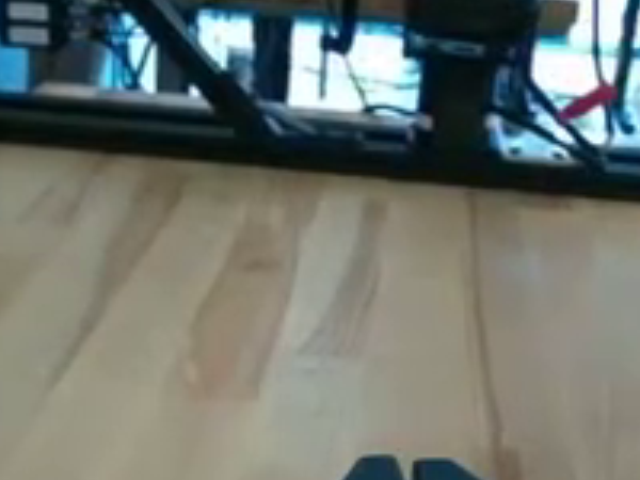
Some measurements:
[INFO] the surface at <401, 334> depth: 51.7 centimeters.
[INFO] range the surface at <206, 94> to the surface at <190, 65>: 2.3 centimeters.
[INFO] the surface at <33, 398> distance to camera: 43.6 centimeters.
